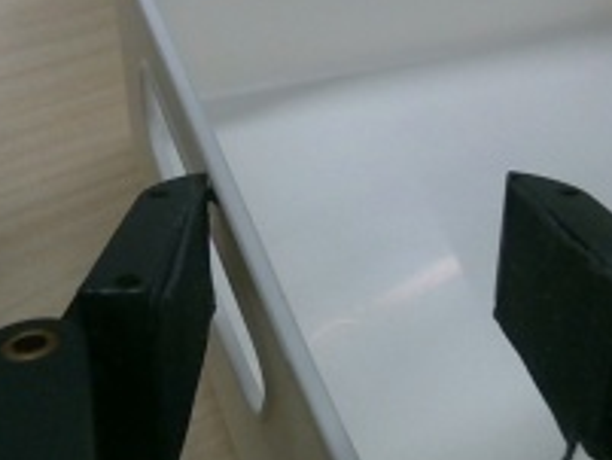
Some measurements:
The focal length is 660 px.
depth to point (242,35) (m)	0.21
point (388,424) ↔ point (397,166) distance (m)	0.09
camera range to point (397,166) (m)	0.22
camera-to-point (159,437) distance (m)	0.07
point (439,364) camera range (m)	0.19
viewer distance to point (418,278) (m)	0.20
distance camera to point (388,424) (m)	0.18
